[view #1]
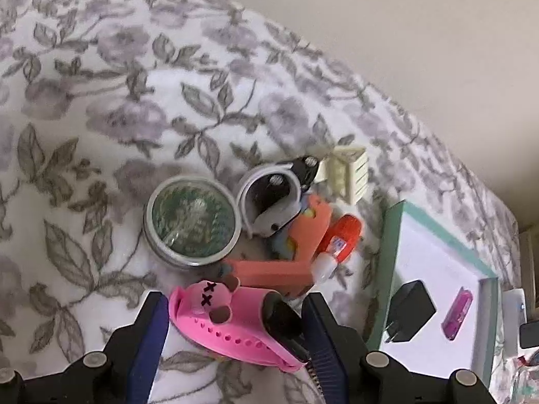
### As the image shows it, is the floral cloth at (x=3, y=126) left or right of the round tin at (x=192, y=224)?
left

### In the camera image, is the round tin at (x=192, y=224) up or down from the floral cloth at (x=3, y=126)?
down

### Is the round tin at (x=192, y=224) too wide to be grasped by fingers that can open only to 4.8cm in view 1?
yes

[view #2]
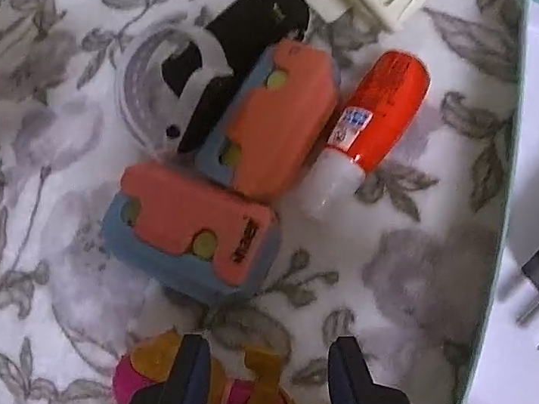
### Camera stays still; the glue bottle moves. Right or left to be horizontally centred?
left

